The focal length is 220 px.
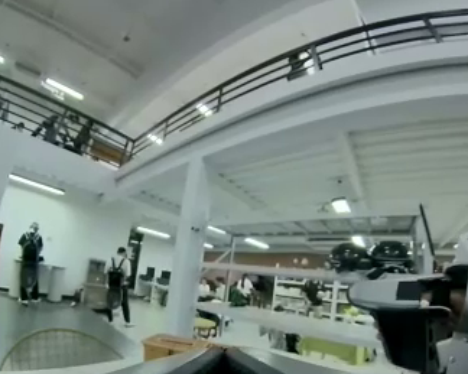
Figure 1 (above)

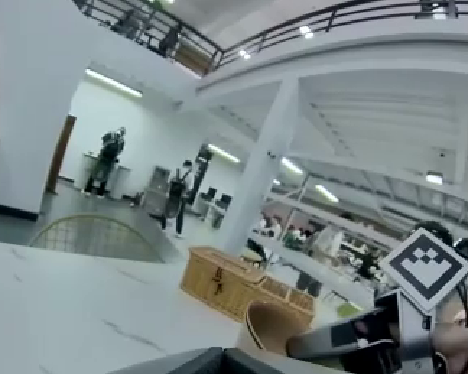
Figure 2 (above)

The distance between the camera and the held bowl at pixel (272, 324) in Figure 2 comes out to 0.20 m.
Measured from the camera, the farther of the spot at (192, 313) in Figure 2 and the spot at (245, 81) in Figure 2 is the spot at (245, 81) in Figure 2.
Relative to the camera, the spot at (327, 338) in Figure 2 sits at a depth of 0.17 m.
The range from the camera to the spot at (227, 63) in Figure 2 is 4.41 m.
